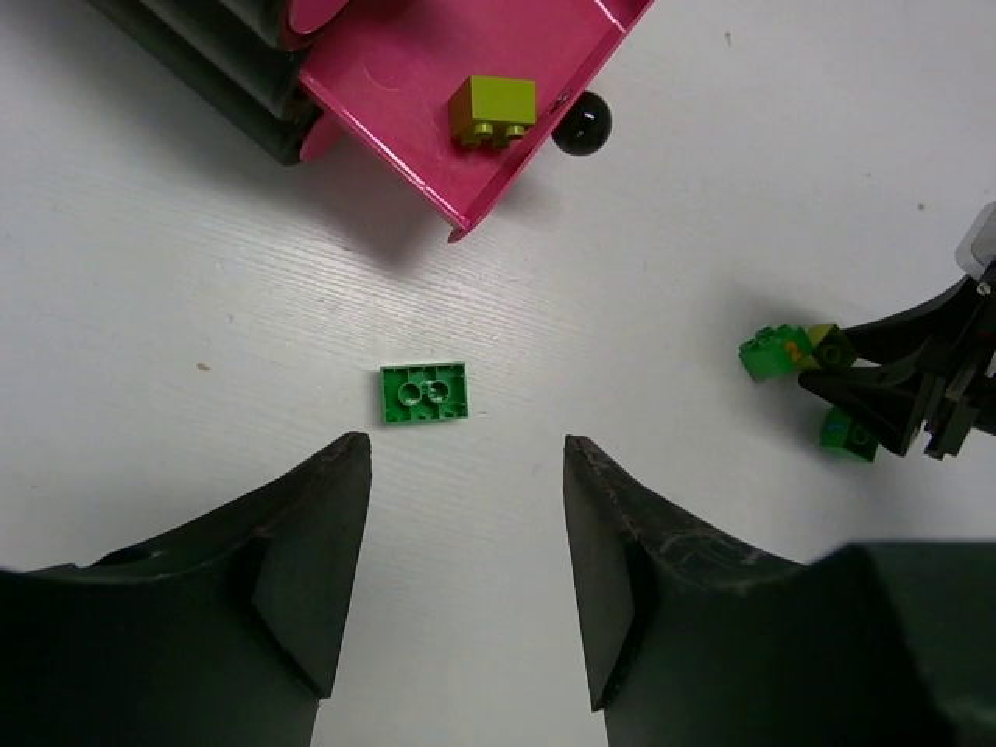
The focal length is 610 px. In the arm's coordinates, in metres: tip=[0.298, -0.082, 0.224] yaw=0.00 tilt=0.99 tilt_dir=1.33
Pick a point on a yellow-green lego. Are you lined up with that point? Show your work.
Yellow-green lego: pixel (492, 109)
Going straight down, the gripper lands at: (355, 432)
Error right in the image ≈ 0.045 m
Error up in the image ≈ 0.146 m
Image right, in the arm's axes = (cos(yaw), sin(yaw)) = (cos(0.00), sin(0.00)) = (1.000, 0.000)
Image up, in the arm's axes = (-sin(yaw), cos(yaw)) = (0.000, 1.000)
Move = error right · image right + error up · image up = 0.045 · (1.000, 0.000) + 0.146 · (0.000, 1.000) = (0.045, 0.146) m
New position = tip + move = (0.298, -0.082) + (0.045, 0.146) = (0.343, 0.064) m
Distance to move = √(0.045² + 0.146²) = 0.153 m
Lined up (within 0.02 m)? 0.153 ≥ 0.02, so no
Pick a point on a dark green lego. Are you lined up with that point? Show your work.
Dark green lego: pixel (427, 392)
Going straight down, the gripper lands at: (355, 432)
Error right in the image ≈ 0.037 m
Error up in the image ≈ 0.022 m
Image right, in the arm's axes = (cos(yaw), sin(yaw)) = (cos(0.00), sin(0.00)) = (1.000, 0.000)
Image up, in the arm's axes = (-sin(yaw), cos(yaw)) = (0.000, 1.000)
Move = error right · image right + error up · image up = 0.037 · (1.000, 0.000) + 0.022 · (0.000, 1.000) = (0.037, 0.022) m
New position = tip + move = (0.298, -0.082) + (0.037, 0.022) = (0.335, -0.060) m
Distance to move = √(0.037² + 0.022²) = 0.043 m
Lined up (within 0.02 m)? 0.043 ≥ 0.02, so no
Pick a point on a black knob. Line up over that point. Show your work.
Black knob: pixel (582, 131)
Going straight down, the gripper lands at: (355, 432)
Error right in the image ≈ 0.095 m
Error up in the image ≈ 0.147 m
Image right, in the arm's axes = (cos(yaw), sin(yaw)) = (cos(0.00), sin(0.00)) = (1.000, 0.000)
Image up, in the arm's axes = (-sin(yaw), cos(yaw)) = (0.000, 1.000)
Move = error right · image right + error up · image up = 0.095 · (1.000, 0.000) + 0.147 · (0.000, 1.000) = (0.095, 0.147) m
New position = tip + move = (0.298, -0.082) + (0.095, 0.147) = (0.393, 0.065) m
Distance to move = √(0.095² + 0.147²) = 0.175 m
Lined up already (within 0.02 m)? 0.175 ≥ 0.02, so no
